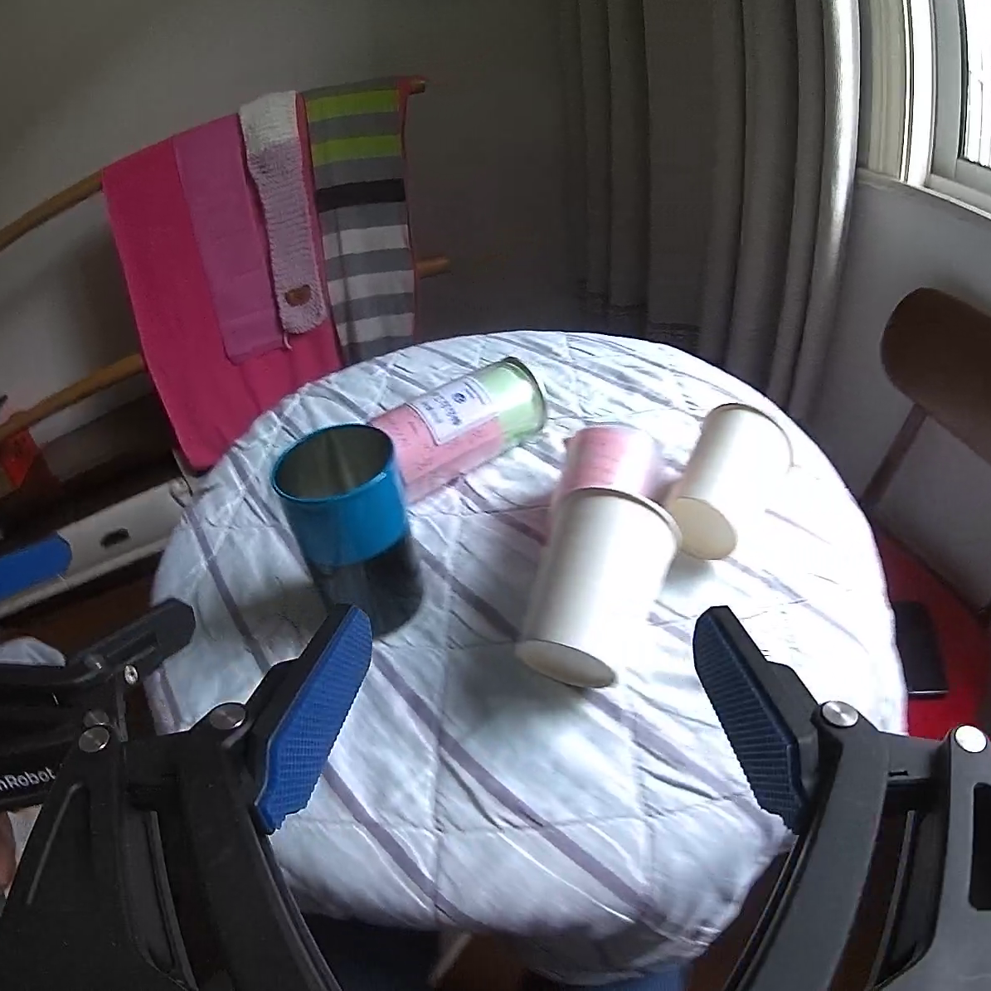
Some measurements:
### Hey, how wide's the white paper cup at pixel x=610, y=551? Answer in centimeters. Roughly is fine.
6 centimeters

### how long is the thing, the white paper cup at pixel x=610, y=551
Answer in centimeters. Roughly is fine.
10 centimeters

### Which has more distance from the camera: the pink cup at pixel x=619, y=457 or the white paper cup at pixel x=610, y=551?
the pink cup

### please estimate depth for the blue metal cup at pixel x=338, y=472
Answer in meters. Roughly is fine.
0.25 meters

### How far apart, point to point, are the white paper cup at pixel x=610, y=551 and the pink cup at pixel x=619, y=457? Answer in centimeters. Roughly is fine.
8 centimeters

